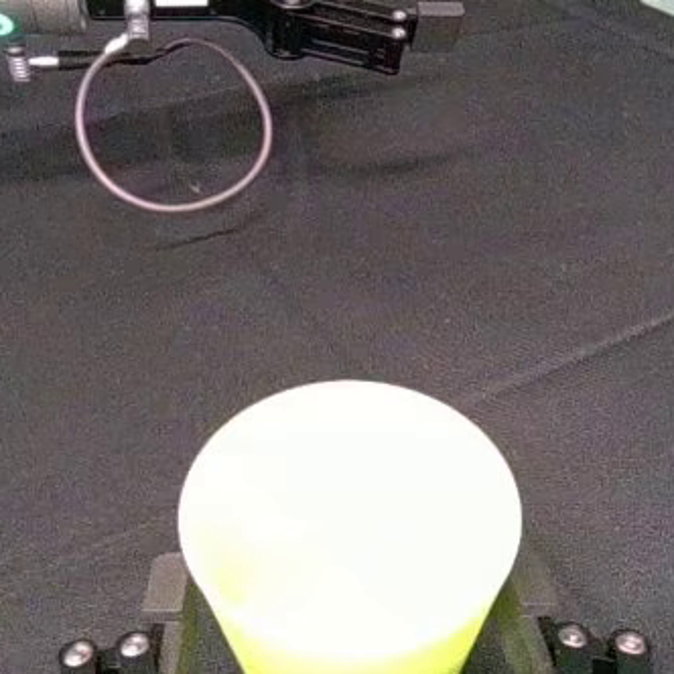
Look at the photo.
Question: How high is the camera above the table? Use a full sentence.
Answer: The lens's height over the table is 8 inches.

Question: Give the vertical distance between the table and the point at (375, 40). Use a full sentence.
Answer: Measured up from the table, the point at (375, 40) is at 3 inches.

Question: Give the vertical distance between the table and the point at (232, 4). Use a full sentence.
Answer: The point at (232, 4) is 4 inches above the table.

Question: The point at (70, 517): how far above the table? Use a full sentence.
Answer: Relative to the table, the height of the point at (70, 517) is 0 inches.

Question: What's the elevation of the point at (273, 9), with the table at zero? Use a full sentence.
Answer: The point at (273, 9) is 4 inches above the table.

